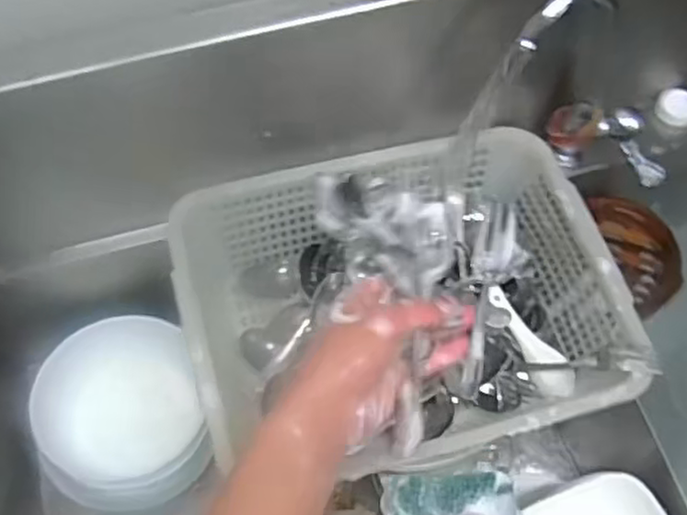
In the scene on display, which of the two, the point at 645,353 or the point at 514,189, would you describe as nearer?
the point at 645,353

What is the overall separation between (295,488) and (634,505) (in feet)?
1.26

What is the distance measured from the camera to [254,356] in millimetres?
672

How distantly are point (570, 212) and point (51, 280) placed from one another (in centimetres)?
55.8

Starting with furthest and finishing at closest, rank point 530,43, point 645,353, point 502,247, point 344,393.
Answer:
1. point 502,247
2. point 645,353
3. point 530,43
4. point 344,393

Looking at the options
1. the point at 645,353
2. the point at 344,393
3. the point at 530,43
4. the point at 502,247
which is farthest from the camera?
the point at 502,247

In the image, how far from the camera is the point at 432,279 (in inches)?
19.97

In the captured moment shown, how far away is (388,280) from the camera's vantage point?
540 mm

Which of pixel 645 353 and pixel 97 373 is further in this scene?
pixel 97 373

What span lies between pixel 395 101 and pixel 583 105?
0.604 feet

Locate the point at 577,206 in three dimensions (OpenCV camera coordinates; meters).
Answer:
(0.228, -0.047, 0.684)

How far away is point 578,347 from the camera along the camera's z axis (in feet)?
2.28

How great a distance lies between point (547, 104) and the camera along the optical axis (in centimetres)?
73.2

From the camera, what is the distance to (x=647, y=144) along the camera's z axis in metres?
0.80

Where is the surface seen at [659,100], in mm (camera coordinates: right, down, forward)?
(353, -172, 797)

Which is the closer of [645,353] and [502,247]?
[645,353]

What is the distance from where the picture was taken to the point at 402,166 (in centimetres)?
63.3

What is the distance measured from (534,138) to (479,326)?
0.672ft

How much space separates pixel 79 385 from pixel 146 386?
0.08 meters

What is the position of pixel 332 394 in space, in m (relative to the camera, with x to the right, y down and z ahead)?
(-0.007, 0.084, 0.412)

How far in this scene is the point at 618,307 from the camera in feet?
2.10

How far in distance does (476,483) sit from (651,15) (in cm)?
58.3

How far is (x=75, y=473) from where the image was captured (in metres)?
0.74
